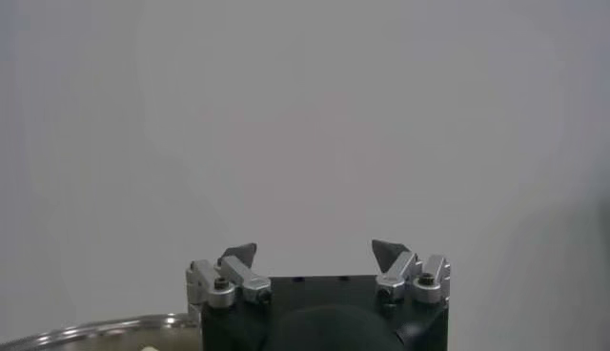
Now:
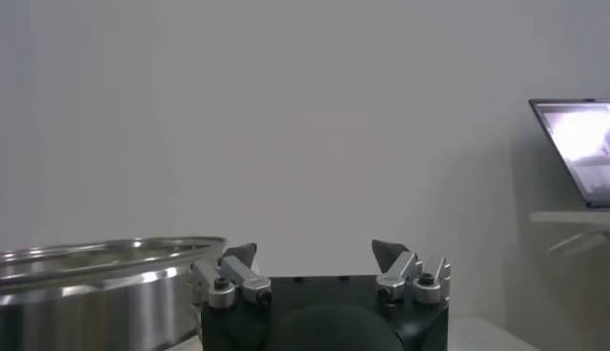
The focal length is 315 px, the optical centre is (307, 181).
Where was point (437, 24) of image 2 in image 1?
[491, 70]
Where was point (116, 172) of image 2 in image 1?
[159, 230]
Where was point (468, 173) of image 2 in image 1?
[537, 235]
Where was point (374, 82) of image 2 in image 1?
[422, 135]
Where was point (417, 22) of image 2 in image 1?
[469, 69]
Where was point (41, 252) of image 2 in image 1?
[74, 332]
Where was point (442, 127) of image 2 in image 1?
[503, 182]
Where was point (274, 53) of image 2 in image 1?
[314, 108]
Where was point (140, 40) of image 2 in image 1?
[186, 101]
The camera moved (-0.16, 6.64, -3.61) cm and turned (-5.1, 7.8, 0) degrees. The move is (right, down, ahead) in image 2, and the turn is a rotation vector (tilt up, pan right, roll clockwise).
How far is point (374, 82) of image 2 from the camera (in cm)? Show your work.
Same point in image 1: (422, 135)
Lens distortion: small
With the camera's turn undone = (422, 135) rotated by (5.1, -7.8, 0) degrees = (377, 108)
Parallax in y = 108 - 82 = 26 px
Pixels from centre = 108 - 181 = -73 px
Depth = (focal length * move down - pixels from centre * move ahead) / parallax = (315 * 6.64 - (-73) * (-3.61)) / 26 = (2091.6 - 263.53) / 26 = 1828.07 / 26 = 70.3 cm
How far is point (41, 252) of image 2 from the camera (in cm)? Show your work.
Same point in image 1: (74, 332)
Lens distortion: small
With the camera's turn undone = (74, 332) rotated by (5.1, -7.8, 0) degrees = (12, 314)
Parallax in y = 314 - 252 = 62 px
Pixels from centre = 314 - 181 = 133 px
Depth = (focal length * move down - pixels from centre * move ahead) / parallax = (315 * 6.64 - 133 * (-3.61)) / 62 = (2091.6 - (-480.13)) / 62 = 2571.73 / 62 = 41.5 cm
